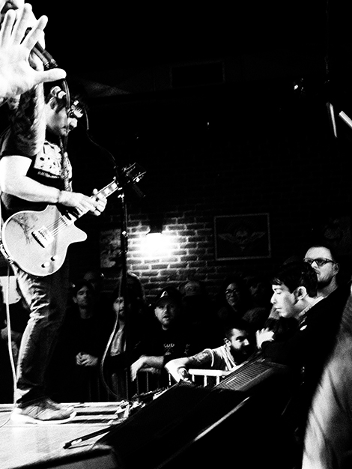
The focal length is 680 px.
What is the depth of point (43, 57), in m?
2.55
